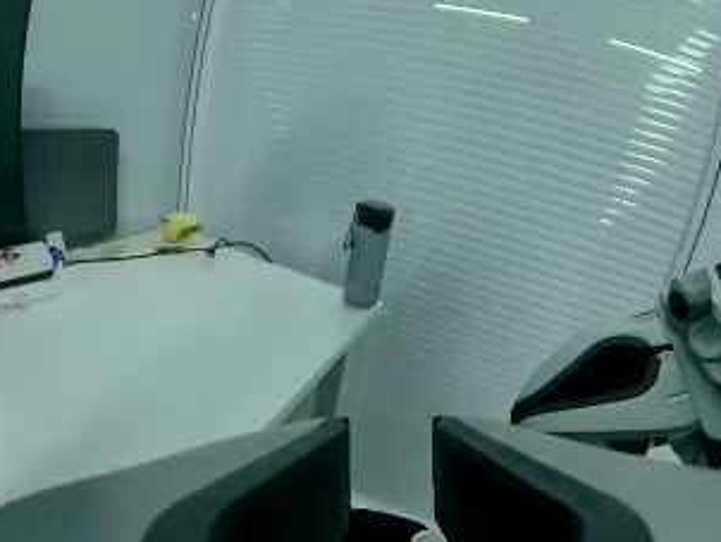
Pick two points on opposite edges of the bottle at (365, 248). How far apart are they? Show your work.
Real size ≈ 20.2 cm
Edges: (355, 304), (375, 200)
Apparent size = √((375 - 355)² + (304 - 200)²) = 106 px
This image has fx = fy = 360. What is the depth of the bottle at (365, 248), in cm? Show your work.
Distance from the camera = focal length · real size / apparent size = 360 · 20.2 / 106 = 68.6 cm
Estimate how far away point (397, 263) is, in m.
0.770
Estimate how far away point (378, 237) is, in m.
0.648
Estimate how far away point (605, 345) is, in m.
0.203
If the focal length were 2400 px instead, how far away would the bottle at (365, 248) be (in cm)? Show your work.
Distance from the camera = focal length · real size / apparent size = 2400 · 20.2 / 106 = 457.4 cm
